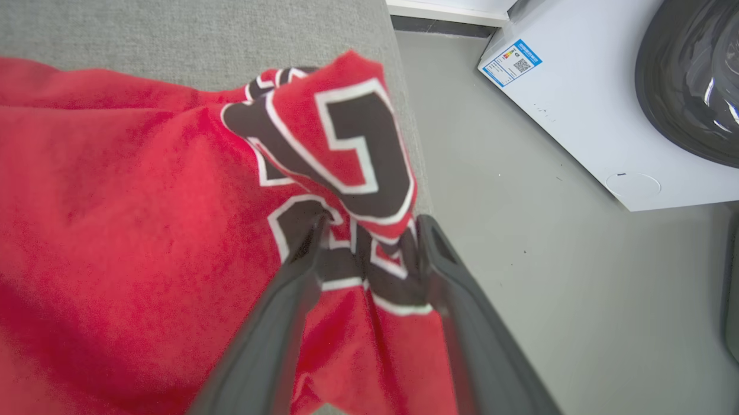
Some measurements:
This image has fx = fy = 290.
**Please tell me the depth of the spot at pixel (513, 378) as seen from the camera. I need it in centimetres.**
5.7 cm.

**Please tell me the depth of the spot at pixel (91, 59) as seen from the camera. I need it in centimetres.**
11.6 cm.

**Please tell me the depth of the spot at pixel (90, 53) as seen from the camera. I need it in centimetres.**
11.6 cm.

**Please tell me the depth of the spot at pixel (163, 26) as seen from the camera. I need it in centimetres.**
13.1 cm.

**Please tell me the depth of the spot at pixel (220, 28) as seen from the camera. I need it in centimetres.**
14.2 cm.

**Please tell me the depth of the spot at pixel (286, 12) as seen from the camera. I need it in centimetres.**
16.0 cm.

